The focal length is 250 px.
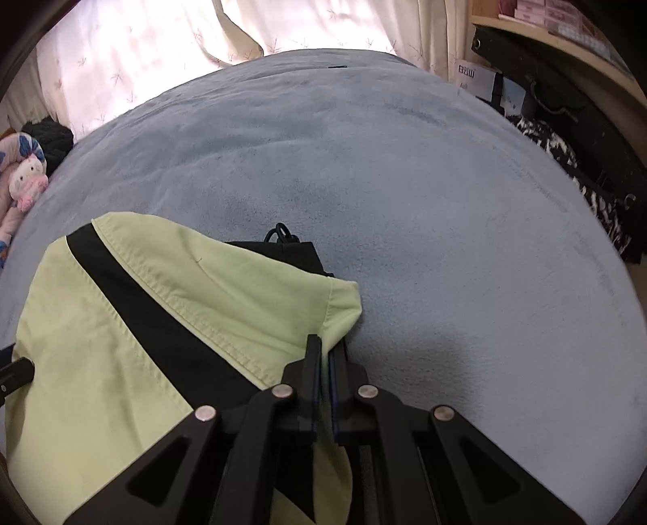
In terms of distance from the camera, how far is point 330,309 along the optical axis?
0.116 metres

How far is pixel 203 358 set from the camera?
107 mm

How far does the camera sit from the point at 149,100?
0.567 m

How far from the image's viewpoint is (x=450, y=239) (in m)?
0.142

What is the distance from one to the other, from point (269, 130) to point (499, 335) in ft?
0.942

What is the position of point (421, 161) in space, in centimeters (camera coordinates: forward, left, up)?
(18.8, -8.5, 10.3)

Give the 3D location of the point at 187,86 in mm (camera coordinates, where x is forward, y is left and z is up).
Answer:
(514, 435, 608)

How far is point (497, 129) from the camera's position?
233 mm

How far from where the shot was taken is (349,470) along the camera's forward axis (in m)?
0.082

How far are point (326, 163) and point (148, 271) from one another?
0.522 ft

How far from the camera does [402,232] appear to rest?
0.147 m

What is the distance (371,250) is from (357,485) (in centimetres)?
12.5

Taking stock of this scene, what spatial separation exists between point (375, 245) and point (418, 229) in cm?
3.3

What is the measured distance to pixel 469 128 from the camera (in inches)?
8.90

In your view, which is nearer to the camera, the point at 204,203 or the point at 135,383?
the point at 135,383

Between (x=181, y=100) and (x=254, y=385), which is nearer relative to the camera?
(x=254, y=385)

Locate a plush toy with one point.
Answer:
[26,182]

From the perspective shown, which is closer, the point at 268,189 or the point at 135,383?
the point at 135,383
